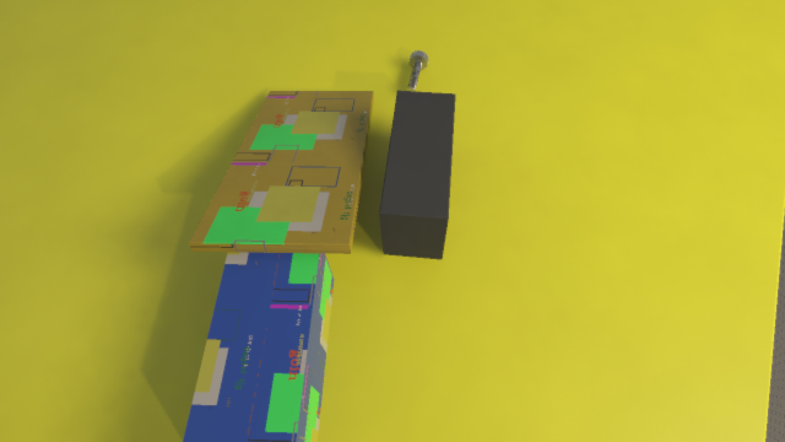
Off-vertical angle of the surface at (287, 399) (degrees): 90
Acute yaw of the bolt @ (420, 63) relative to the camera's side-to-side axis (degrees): 78
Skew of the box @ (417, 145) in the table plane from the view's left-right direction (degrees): 84
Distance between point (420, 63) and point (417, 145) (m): 0.117
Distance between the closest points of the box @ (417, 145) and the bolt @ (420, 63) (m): 0.042
